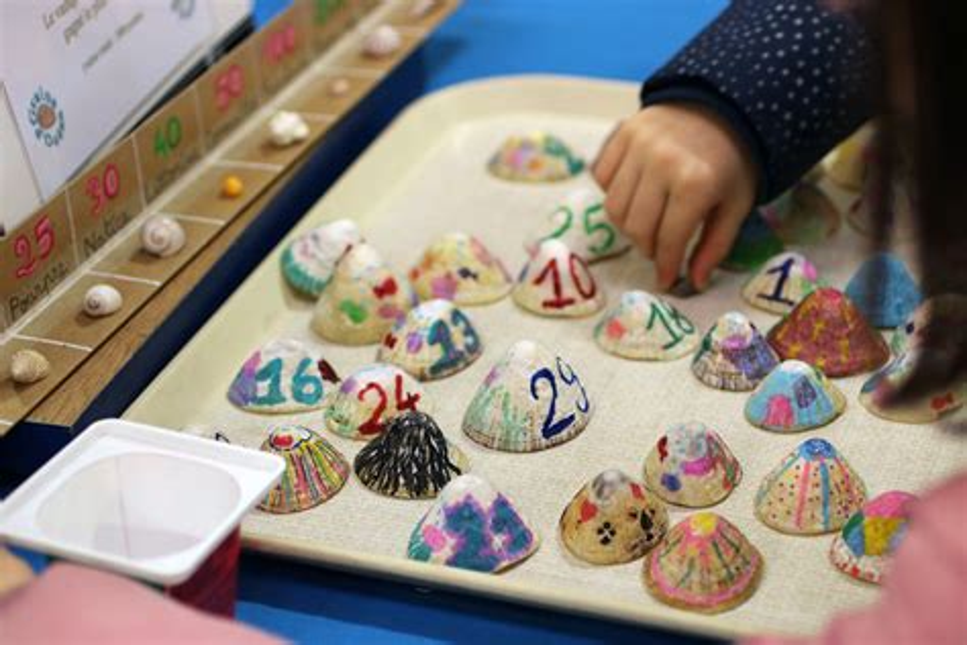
The painted seashell at pixel (472, 529) and the seashell with number 10 at pixel (557, 284): which is further from the camera?
The seashell with number 10 is the farther one.
Give me the width of the painted seashell at pixel (472, 529), please.
Looks like 4.6 cm.
Looking at the picture, what's the actual width of the yellow painted shell at pixel (613, 519)?
4.1 cm wide.
